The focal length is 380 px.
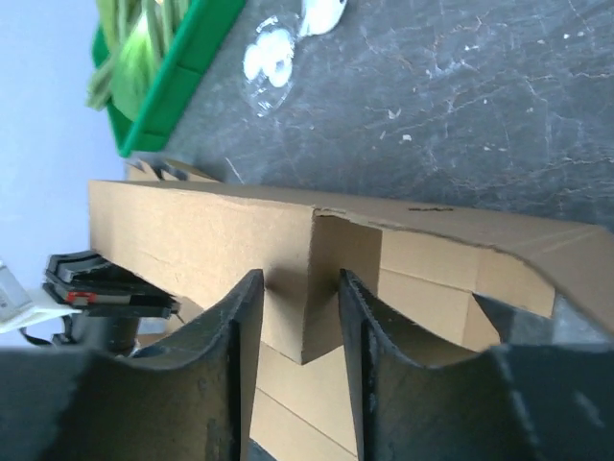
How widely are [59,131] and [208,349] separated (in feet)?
2.593

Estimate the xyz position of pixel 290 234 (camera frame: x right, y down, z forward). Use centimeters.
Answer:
(-0.6, 0.1, 14.4)

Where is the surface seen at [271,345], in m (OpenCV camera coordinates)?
(-0.014, 0.047, 0.156)

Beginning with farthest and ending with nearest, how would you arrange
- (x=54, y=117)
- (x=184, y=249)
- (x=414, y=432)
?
(x=54, y=117) → (x=184, y=249) → (x=414, y=432)

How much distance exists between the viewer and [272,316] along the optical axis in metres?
0.155

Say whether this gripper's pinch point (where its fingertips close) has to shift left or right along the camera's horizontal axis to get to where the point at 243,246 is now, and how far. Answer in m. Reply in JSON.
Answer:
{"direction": "left", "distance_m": 0.025}

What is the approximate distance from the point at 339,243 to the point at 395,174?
183 millimetres

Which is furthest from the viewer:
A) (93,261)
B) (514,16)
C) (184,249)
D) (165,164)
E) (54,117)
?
(54,117)

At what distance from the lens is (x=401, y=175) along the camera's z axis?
0.309 meters

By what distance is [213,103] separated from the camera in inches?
19.53

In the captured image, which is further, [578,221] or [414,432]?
[578,221]

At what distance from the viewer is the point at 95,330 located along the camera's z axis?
0.307 meters

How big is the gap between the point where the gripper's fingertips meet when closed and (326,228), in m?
0.023

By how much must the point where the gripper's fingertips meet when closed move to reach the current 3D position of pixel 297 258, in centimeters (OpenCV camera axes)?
(-0.1, -0.8, -0.7)

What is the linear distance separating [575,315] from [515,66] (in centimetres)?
16.5

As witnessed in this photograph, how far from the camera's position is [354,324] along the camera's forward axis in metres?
0.116

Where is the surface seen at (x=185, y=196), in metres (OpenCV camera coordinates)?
(-0.064, -0.018, 0.199)

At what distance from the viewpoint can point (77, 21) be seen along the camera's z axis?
69.1cm

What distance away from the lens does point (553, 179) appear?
0.235m

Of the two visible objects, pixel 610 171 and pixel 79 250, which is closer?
pixel 610 171

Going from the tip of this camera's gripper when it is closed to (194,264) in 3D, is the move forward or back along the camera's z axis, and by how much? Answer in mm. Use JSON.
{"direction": "forward", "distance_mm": 47}

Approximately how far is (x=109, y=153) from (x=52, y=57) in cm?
18.9

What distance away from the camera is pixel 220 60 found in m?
0.482

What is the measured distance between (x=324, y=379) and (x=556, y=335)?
0.212 meters

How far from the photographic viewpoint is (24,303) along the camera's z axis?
26.6 cm

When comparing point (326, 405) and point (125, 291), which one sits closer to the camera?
point (125, 291)

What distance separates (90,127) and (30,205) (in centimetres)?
18.4
